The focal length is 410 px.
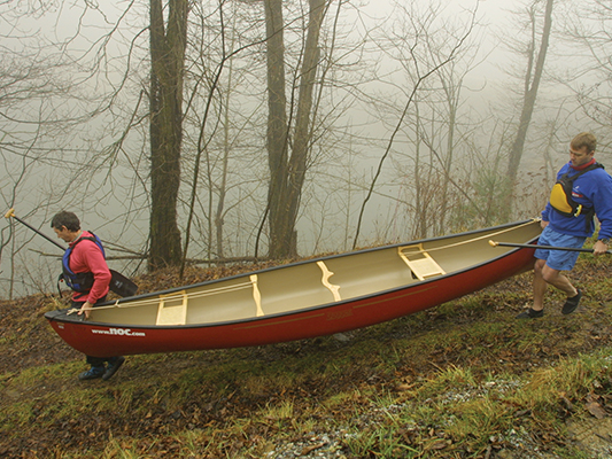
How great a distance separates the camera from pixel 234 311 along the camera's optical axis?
4.90 meters

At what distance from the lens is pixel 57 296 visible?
22.0 ft

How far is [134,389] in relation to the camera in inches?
168

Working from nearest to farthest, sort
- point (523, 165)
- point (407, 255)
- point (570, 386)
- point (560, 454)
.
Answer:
1. point (560, 454)
2. point (570, 386)
3. point (407, 255)
4. point (523, 165)

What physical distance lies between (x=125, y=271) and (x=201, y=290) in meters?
4.85

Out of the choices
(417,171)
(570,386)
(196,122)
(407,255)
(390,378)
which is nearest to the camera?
(570,386)

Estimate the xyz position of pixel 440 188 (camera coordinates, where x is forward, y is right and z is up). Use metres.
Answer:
(9.85, 3.20, 0.97)

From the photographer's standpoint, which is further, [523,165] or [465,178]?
[523,165]

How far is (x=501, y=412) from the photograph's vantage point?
2699mm

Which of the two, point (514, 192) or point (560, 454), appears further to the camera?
point (514, 192)

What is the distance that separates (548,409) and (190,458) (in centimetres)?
248

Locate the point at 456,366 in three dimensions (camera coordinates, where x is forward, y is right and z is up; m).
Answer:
(3.78, 1.38, -1.26)

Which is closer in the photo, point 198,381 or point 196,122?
point 198,381

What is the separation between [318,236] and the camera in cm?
1080

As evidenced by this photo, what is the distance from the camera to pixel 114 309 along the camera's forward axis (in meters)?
4.48

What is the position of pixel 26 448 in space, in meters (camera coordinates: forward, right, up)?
(3.62, -2.44, -1.91)

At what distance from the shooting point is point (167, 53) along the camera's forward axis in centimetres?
720

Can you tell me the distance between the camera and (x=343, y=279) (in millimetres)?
5195

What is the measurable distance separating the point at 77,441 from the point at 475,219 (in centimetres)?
972

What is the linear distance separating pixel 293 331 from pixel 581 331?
2.85 metres

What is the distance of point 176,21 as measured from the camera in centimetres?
708

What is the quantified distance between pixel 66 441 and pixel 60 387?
3.08 ft

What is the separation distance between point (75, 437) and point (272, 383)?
1.82 m
